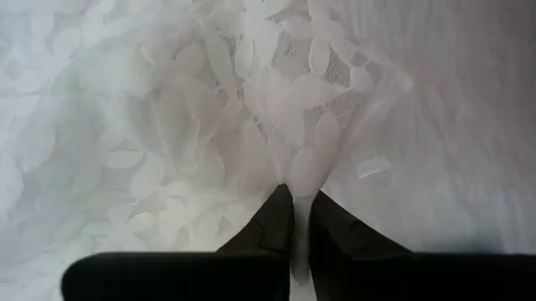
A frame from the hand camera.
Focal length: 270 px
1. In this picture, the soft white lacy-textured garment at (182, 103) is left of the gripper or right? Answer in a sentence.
With the gripper as reference, the soft white lacy-textured garment at (182, 103) sits to the left.
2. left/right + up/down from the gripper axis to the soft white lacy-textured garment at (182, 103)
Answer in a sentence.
To line the gripper up with the soft white lacy-textured garment at (182, 103) in its own frame, it should move 5.7 centimetres left and 2.9 centimetres up.
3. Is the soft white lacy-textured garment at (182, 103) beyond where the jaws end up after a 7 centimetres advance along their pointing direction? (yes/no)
No.
